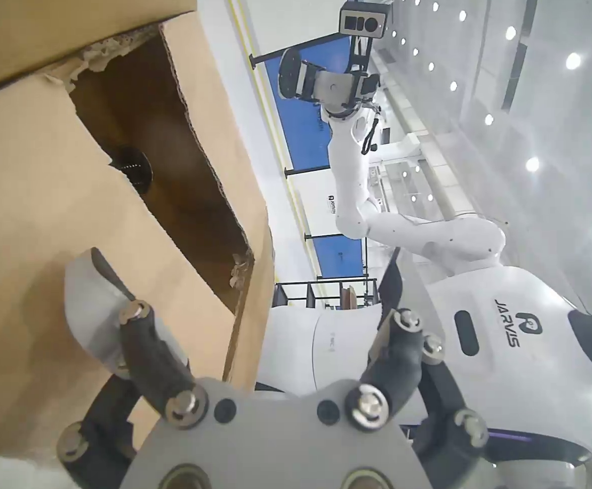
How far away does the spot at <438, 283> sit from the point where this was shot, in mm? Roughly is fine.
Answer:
465
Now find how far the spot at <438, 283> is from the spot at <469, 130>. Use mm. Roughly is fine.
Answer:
6990
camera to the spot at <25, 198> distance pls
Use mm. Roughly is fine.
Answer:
71
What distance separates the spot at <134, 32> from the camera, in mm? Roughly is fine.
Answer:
123
